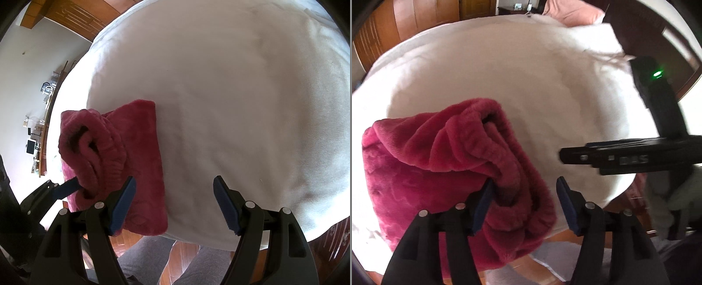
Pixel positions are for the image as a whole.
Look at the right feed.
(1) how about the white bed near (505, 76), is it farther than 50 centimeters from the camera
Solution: no
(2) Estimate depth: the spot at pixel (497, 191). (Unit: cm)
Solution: That's 11.8 centimeters.
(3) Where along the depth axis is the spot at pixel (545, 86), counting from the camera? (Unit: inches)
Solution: The spot at pixel (545, 86) sits about 12.8 inches away.
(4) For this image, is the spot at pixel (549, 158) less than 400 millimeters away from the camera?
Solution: yes
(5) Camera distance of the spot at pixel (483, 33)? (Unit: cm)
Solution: 37.4 centimeters.
